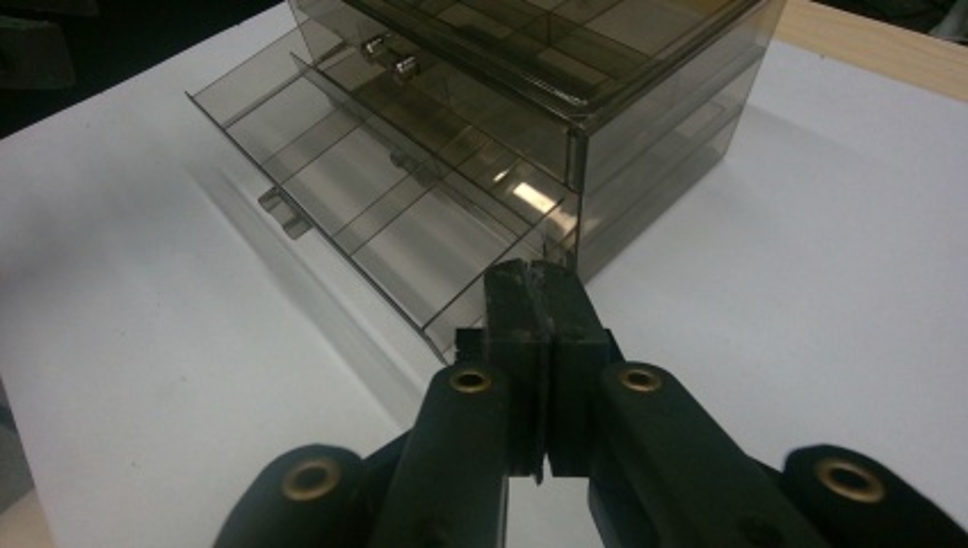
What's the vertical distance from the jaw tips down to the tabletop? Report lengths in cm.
about 11.8 centimetres
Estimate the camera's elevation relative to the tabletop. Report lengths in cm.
about 21.5 centimetres
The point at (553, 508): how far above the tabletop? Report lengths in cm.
about 0.0 centimetres
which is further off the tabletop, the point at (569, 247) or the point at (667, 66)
the point at (667, 66)
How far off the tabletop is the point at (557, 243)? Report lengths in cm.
about 4.3 centimetres
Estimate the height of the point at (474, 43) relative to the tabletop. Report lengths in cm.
about 10.1 centimetres
